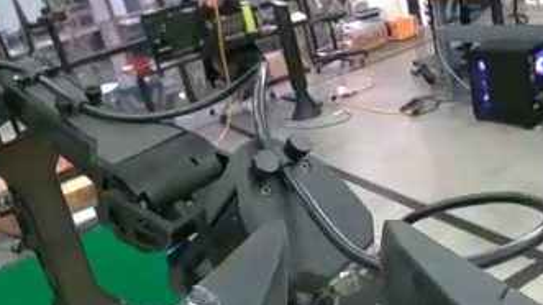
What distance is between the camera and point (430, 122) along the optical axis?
3.70m

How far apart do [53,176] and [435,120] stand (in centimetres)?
347.2

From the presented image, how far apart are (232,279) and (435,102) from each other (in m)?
4.14

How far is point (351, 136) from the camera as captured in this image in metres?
3.88

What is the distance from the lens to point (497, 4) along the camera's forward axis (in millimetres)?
3567

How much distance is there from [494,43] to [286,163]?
3.42m

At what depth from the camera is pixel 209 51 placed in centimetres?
453.7

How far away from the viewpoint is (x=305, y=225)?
25.3 cm

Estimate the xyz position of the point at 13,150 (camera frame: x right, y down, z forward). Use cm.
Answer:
(-23.1, -0.2, 48.8)

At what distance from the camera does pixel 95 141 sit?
34.9 centimetres

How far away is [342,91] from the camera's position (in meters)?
4.96

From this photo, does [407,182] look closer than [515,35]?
Yes

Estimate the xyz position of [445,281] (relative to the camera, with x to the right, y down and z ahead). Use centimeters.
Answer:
(2.6, 1.9, 7.7)

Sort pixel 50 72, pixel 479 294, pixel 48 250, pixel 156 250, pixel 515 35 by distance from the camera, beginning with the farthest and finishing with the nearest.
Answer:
pixel 515 35 → pixel 48 250 → pixel 50 72 → pixel 156 250 → pixel 479 294

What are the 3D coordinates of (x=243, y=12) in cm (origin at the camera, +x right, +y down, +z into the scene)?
(-23.6, -121.8, 466.3)

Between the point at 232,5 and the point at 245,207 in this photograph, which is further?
the point at 232,5

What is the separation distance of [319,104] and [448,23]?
130.4cm

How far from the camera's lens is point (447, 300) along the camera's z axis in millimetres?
73

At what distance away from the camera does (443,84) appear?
13.941 ft

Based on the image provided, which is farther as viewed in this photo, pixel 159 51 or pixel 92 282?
pixel 159 51

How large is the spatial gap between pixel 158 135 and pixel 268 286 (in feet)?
0.95

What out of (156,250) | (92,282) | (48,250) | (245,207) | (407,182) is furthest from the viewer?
(407,182)

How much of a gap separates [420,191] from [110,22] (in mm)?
3354
